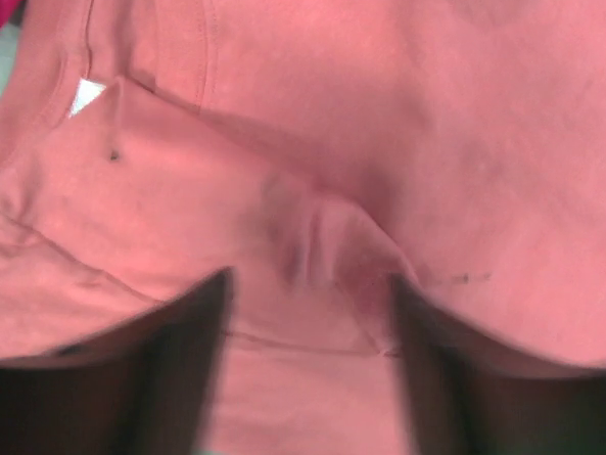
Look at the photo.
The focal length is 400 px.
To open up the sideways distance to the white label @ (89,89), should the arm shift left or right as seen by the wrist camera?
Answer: right
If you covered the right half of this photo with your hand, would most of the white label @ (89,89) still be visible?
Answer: yes
